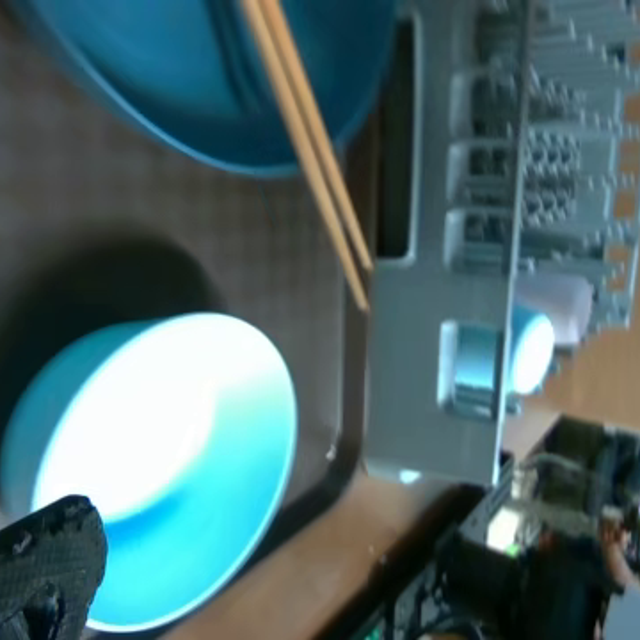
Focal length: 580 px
| vertical end effector jog to the blue plate located at [160, 54] in wrist frame | up by 6.7 centimeters |
| remaining stroke from the gripper tips to the blue plate located at [160, 54] | 18.5 centimeters |
| distance, fingertips to the bowl located at [152, 427] | 18.6 centimeters |
| left or right from the gripper to the blue plate located at [160, 54] | left |
